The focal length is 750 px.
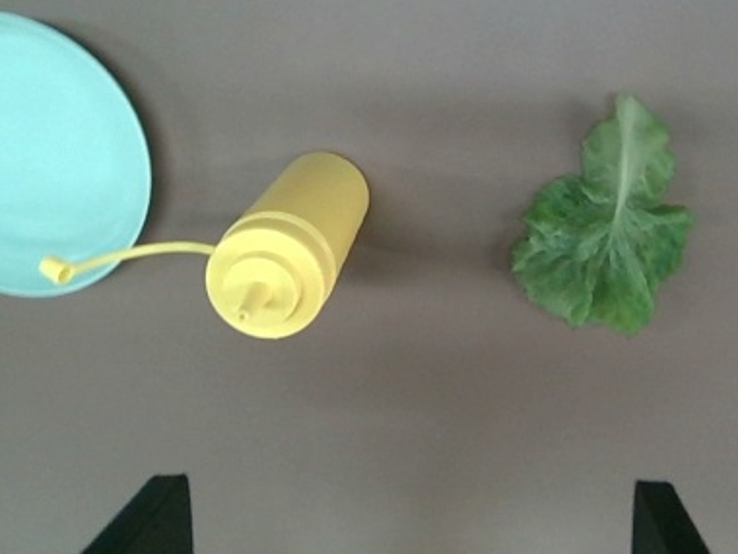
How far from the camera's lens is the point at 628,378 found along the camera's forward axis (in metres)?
0.56

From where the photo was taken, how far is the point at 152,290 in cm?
59.6

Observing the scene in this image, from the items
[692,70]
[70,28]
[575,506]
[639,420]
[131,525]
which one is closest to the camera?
[131,525]

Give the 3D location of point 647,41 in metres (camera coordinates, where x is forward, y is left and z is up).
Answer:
(0.464, -0.182, 0.154)

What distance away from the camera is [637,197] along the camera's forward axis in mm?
489

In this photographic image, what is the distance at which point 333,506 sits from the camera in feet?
2.13

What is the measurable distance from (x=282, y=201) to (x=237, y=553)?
0.39m

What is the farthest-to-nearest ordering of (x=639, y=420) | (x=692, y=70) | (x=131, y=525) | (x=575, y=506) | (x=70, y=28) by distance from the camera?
1. (x=575, y=506)
2. (x=639, y=420)
3. (x=70, y=28)
4. (x=692, y=70)
5. (x=131, y=525)

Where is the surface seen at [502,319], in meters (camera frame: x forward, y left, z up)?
(0.559, -0.100, -0.032)

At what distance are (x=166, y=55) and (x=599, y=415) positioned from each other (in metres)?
0.41

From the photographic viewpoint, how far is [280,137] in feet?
1.75

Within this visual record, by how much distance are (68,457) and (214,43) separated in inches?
14.62

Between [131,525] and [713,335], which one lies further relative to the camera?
[713,335]

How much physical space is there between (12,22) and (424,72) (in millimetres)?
270

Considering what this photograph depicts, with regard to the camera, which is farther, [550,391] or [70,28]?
[550,391]

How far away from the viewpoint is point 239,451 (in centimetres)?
64.2

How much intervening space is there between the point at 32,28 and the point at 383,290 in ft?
0.96

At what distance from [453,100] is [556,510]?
13.65 inches

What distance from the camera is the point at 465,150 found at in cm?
51.4

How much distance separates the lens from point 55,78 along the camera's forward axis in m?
0.54

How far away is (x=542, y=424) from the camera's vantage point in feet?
1.93

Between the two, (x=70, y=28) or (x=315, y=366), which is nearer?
(x=70, y=28)

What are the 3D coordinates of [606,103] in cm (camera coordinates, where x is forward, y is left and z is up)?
(48.5, -16.0, 11.6)
